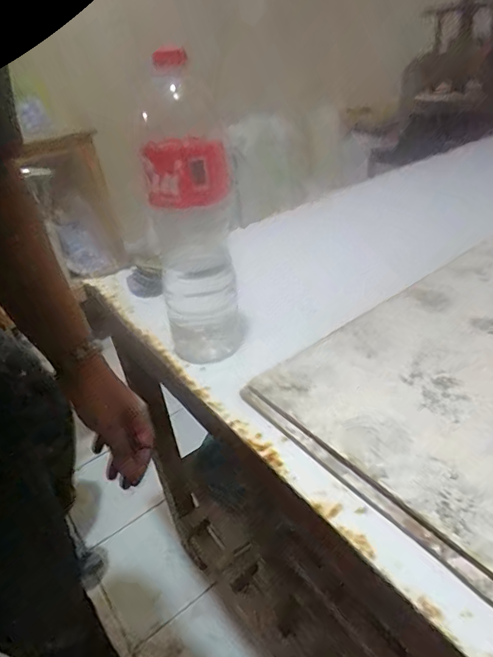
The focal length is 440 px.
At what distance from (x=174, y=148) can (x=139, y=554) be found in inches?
43.67

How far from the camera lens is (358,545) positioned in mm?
320

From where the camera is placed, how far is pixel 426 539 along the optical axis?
1.035 ft

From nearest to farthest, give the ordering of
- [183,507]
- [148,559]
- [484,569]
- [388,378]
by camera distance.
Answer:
[484,569], [388,378], [183,507], [148,559]

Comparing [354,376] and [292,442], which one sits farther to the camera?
[354,376]

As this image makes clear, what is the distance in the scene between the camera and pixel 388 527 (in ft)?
1.087

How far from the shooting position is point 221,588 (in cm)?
97.9

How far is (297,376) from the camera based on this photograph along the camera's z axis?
46.6 cm

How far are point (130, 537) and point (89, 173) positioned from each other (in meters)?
1.032

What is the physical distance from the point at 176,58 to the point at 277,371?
317 mm

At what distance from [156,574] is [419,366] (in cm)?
98.8

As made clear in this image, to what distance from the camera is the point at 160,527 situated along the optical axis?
1.209m

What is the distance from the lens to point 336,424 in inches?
15.84

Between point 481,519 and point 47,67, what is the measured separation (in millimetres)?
578

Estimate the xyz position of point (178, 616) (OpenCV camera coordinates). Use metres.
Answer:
(-0.164, 0.696, 1.053)

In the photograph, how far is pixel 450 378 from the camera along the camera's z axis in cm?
44.6

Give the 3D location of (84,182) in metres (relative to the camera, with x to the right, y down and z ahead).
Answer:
(-0.194, -0.174, 0.521)

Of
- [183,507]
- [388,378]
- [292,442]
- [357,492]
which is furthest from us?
[183,507]

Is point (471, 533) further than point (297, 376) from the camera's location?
No

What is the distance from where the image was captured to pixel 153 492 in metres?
1.268

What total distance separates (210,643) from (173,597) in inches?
5.59

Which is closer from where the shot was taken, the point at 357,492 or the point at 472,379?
the point at 357,492

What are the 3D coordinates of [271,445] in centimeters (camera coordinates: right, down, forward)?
(2.3, 10.9, 40.7)
